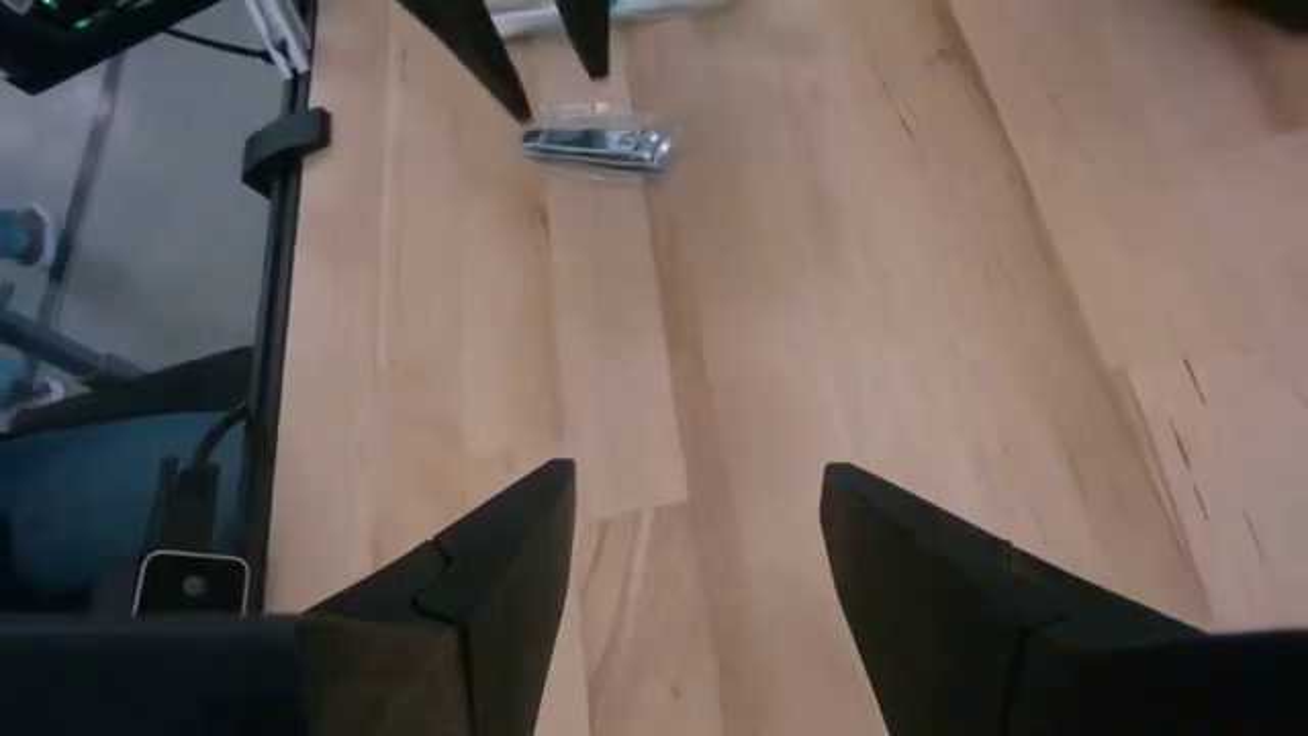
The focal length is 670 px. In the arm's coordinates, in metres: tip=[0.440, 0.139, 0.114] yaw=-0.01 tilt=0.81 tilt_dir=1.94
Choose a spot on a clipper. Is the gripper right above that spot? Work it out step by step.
Clipper: pixel (595, 146)
Spot straight below the gripper: (815, 560)
Offset right in the picture ≈ -0.079 m
Offset up in the picture ≈ 0.179 m
Picture right, in the arm's axes = (cos(yaw), sin(yaw)) = (cos(-0.01), sin(-0.01)) = (1.000, -0.010)
Picture up, in the arm's axes = (-sin(yaw), cos(yaw)) = (0.010, 1.000)
Move = offset right × picture right + offset up × picture up = -0.079 × (1.000, -0.010) + 0.179 × (0.010, 1.000) = (-0.077, 0.180) m
Target = tip + move = (0.440, 0.139) + (-0.077, 0.180) = (0.363, 0.319) m
Length of the move = √((-0.077)² + 0.180²) = 0.196 m
Lined up (within 0.02 m)? 0.196 ≥ 0.02, so no
